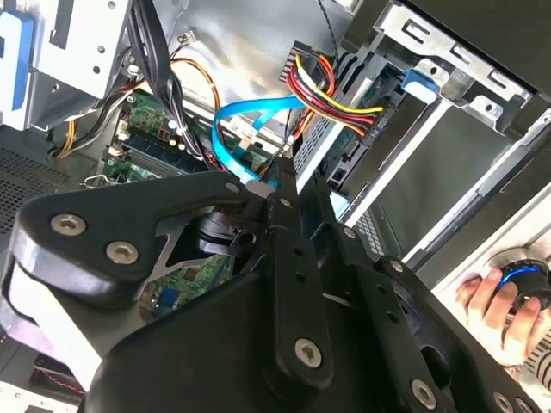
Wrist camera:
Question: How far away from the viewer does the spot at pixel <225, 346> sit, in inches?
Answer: 2.5 inches.

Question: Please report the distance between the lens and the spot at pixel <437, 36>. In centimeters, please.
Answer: 14.4 centimeters.

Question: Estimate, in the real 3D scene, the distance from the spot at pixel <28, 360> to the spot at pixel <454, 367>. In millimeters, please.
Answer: 370 millimeters.

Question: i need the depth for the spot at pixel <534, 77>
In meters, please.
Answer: 0.146 meters.

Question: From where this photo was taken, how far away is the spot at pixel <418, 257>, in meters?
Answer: 0.207 meters.

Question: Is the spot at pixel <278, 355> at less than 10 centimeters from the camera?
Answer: Yes.

